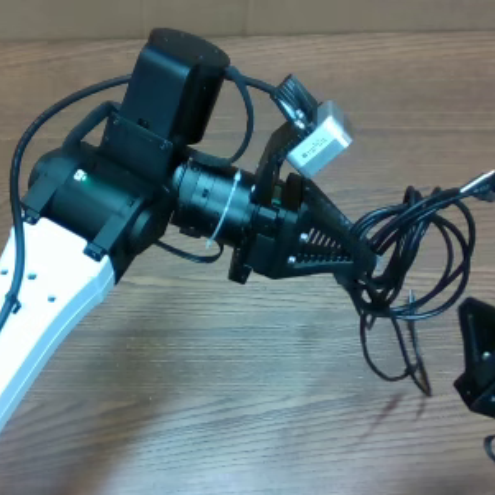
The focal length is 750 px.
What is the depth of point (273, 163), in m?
0.565
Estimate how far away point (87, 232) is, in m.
0.458
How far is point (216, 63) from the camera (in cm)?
49.4
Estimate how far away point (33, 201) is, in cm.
46.6
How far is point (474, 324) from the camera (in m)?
0.609
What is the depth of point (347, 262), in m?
0.559
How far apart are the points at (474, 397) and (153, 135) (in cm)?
29.1
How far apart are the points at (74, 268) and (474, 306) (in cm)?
34.4
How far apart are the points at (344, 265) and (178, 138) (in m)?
0.157
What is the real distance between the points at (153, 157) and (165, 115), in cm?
3.0
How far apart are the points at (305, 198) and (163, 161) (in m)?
0.105
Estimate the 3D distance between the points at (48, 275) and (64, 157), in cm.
8.2
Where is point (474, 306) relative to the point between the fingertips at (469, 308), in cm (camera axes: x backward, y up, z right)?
1.1, 0.2, 0.0
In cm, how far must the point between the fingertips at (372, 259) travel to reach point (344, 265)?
2.2
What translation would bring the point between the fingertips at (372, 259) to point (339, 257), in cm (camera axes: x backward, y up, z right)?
0.1, 0.1, -2.5
